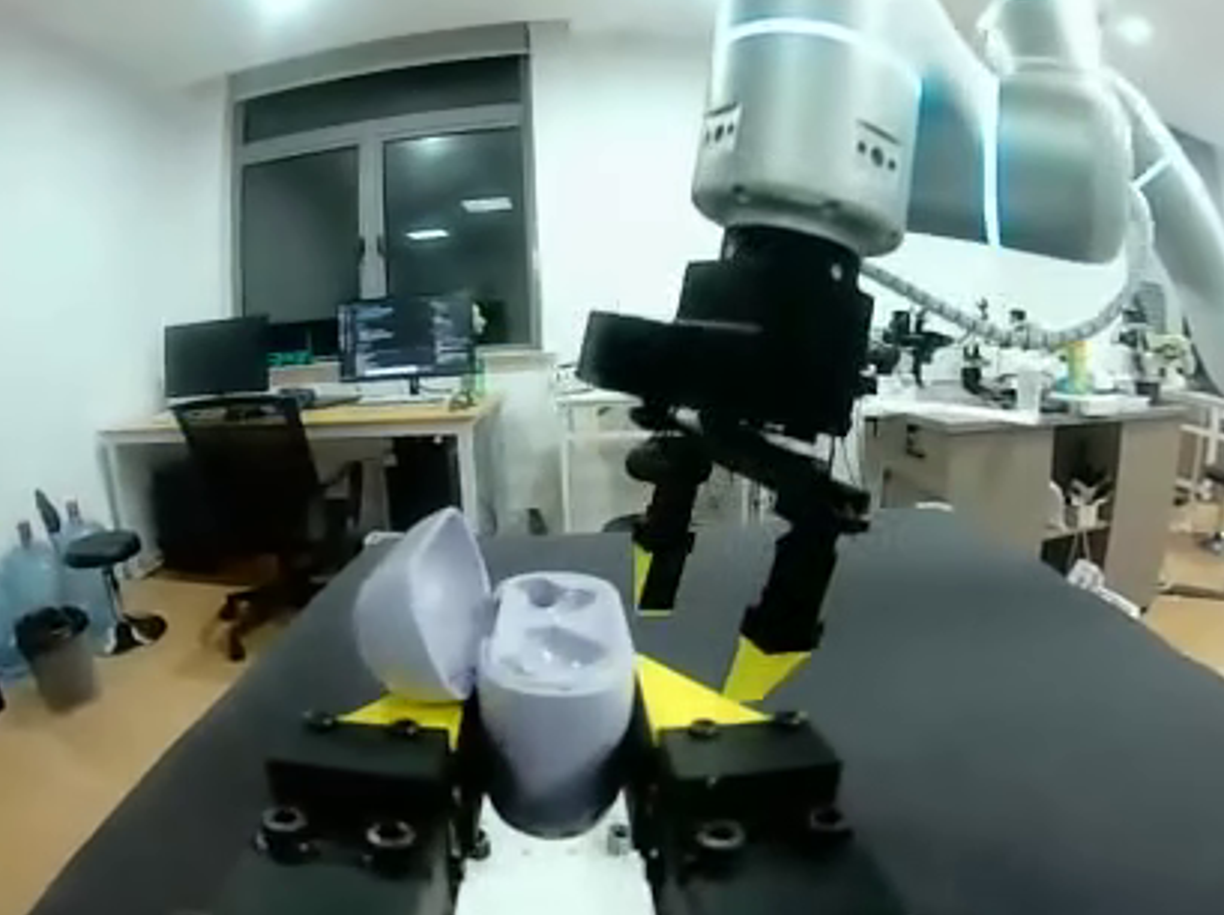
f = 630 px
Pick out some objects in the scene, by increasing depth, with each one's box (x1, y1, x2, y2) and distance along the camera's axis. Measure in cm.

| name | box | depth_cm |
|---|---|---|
| trash bin | [15, 607, 99, 712] | 134.2 |
| plastic water bottle | [0, 520, 63, 619] | 155.7 |
| plastic water bottle | [57, 499, 114, 646] | 175.1 |
| black office chair | [174, 395, 362, 661] | 175.2 |
| black stool | [63, 529, 168, 655] | 175.7 |
| wooden desk | [99, 392, 500, 550] | 231.2 |
| computer monitor | [338, 293, 476, 392] | 241.3 |
| computer monitor | [165, 317, 269, 404] | 252.0 |

